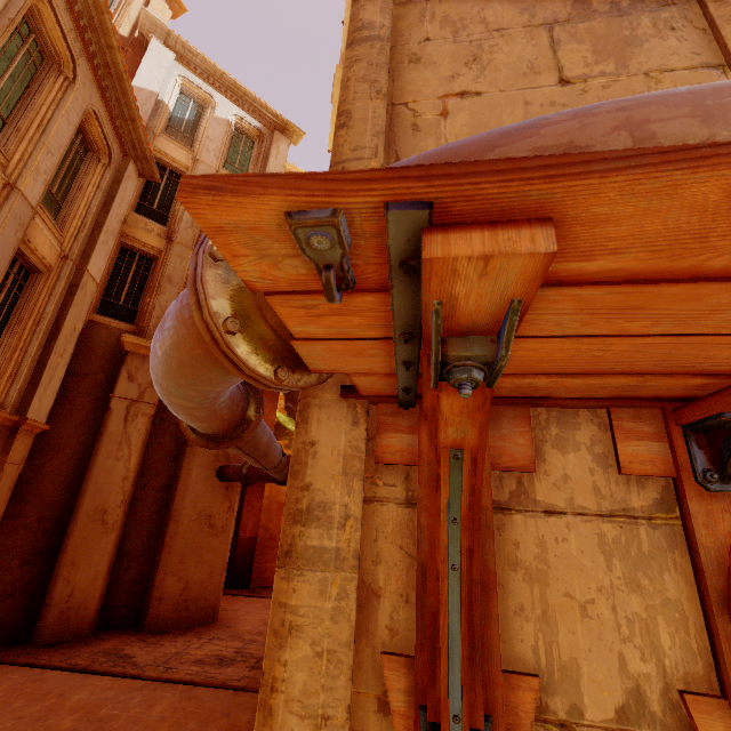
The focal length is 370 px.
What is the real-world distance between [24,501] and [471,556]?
11710 millimetres

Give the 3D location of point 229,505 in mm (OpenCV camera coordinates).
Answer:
(-4225, 4331, 11312)

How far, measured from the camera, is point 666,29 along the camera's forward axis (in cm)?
250

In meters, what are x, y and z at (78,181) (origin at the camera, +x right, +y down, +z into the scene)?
(-7.38, -4.74, 9.39)

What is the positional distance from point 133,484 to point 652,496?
11.7 meters

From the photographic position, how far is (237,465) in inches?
428

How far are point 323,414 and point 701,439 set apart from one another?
1575 mm

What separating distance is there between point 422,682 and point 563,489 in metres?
0.92

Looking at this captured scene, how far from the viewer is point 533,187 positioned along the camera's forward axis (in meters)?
0.58

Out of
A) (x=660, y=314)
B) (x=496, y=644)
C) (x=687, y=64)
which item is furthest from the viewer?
(x=687, y=64)

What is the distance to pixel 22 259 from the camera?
788 centimetres

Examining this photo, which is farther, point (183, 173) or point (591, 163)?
point (183, 173)

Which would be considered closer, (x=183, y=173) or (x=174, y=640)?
(x=174, y=640)

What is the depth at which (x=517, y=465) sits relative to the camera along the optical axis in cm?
159

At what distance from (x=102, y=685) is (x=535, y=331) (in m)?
9.65

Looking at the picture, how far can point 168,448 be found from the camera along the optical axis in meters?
11.1

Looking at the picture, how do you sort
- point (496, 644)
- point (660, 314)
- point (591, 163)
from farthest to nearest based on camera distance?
1. point (496, 644)
2. point (660, 314)
3. point (591, 163)

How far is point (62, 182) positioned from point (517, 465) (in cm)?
1189

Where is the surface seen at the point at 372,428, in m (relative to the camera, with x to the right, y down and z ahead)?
(0.04, 0.31, 1.78)

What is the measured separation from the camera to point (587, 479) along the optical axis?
1.56m

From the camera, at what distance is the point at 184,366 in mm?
1670

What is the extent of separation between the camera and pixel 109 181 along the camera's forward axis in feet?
33.2

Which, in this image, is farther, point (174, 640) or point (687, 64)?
point (174, 640)
